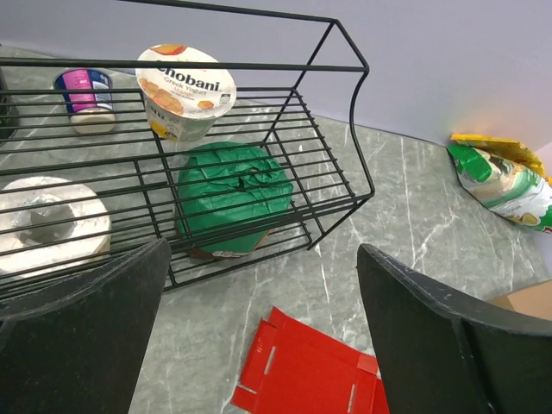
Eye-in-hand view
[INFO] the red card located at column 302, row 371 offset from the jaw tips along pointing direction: 3.3 cm.
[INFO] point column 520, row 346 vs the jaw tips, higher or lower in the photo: Lower.
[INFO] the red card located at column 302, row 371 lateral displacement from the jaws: 4.1 cm to the right.
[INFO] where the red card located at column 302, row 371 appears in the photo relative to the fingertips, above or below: Below.
